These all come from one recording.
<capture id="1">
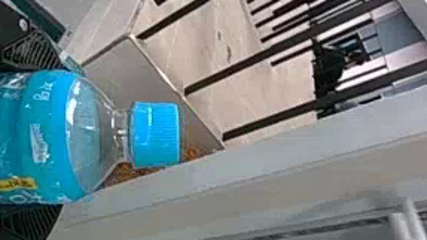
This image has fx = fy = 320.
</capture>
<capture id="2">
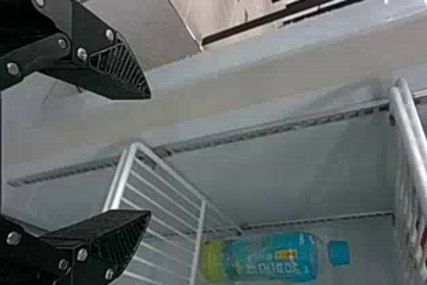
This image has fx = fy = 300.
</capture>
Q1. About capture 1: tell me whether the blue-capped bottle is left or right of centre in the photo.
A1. left

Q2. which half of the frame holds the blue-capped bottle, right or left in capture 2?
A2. right

